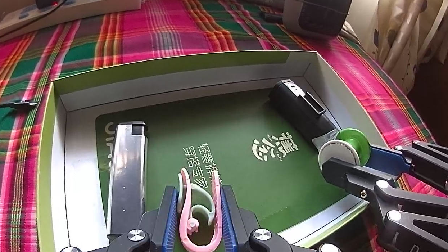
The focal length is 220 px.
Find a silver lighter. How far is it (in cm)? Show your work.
Pixel: (127, 174)
Opposite edges: (109, 176), (146, 179)
Size in pixels = sqrt((146 - 109)^2 + (179 - 176)^2) = 37 px
Physical size ≈ 2.2 cm
Distance = focal length * physical size / size in pixels = 220 * 2.2 / 37 = 13.1 cm
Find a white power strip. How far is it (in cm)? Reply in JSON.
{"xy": [70, 10], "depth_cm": 25.0}
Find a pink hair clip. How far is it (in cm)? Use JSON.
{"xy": [197, 214], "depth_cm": 11.8}
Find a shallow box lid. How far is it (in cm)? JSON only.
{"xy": [53, 121], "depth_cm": 12.6}
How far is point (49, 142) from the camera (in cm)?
11.5
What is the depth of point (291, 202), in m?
0.135
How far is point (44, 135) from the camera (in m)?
0.108
